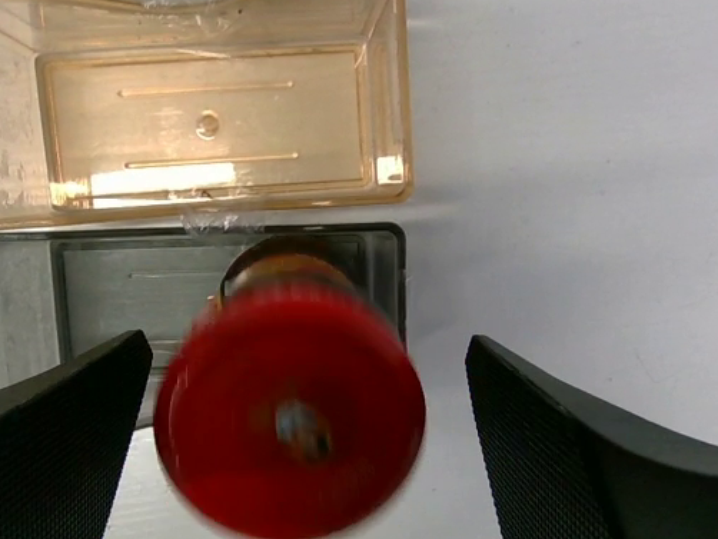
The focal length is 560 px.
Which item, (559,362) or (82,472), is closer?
(82,472)

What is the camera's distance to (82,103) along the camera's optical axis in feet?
0.796

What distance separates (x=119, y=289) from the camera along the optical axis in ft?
0.827

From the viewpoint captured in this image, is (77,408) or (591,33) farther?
(591,33)

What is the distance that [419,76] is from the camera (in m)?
0.256

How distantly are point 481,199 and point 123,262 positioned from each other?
0.168 metres

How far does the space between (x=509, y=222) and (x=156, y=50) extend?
0.178 m

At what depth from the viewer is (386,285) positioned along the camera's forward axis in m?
0.260

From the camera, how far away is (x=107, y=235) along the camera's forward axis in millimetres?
248

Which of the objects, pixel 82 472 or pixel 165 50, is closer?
pixel 82 472

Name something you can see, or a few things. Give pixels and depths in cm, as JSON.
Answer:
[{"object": "red-capped bottle", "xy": [289, 416], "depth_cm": 12.0}, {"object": "amber tray", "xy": [172, 102], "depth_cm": 24.7}, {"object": "grey tray", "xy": [15, 305], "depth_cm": 21.4}]

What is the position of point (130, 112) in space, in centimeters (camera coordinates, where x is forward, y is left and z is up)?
(24.6, 10.2, 7.1)

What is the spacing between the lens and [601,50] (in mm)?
262

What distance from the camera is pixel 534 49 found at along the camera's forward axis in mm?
259

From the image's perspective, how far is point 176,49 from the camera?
0.799 ft

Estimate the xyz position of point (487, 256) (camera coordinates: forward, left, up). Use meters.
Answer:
(0.269, -0.060, 0.006)

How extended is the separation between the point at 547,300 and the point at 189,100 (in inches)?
7.54

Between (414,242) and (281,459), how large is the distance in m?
0.159
